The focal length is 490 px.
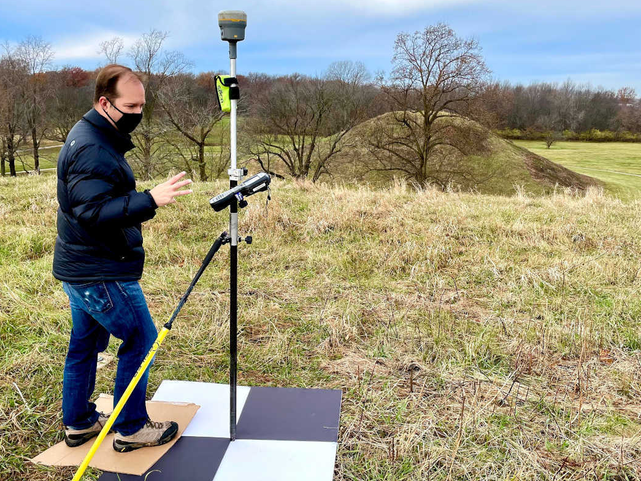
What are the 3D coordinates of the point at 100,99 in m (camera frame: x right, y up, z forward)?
(-1.12, 0.72, 2.41)

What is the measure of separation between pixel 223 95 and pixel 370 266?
13.2ft

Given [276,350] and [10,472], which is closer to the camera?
[10,472]

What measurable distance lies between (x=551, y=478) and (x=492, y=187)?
3497 cm

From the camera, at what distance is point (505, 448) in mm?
3050

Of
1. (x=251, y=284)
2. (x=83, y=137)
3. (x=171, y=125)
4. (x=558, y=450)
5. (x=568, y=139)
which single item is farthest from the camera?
(x=568, y=139)

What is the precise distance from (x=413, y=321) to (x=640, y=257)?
3940mm

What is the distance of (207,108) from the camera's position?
114 ft

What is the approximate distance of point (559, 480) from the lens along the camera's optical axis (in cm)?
278

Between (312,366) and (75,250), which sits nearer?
(75,250)

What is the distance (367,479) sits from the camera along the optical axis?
9.20 ft

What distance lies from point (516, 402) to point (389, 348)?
109 centimetres

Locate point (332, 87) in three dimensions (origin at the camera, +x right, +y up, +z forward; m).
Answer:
(1.00, 13.10, 41.72)

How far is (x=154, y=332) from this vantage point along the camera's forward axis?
9.15 ft

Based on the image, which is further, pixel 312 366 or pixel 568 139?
pixel 568 139

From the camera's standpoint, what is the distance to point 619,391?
3.73m

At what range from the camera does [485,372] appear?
390 cm

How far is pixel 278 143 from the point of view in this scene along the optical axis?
139 ft

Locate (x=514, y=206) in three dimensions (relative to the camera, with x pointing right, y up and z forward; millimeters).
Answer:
(3804, 669, 9782)

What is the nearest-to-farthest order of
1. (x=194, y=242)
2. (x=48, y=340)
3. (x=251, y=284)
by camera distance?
1. (x=48, y=340)
2. (x=251, y=284)
3. (x=194, y=242)

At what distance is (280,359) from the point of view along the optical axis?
415 cm

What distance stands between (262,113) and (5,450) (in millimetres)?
40292

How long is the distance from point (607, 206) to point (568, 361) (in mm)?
6994
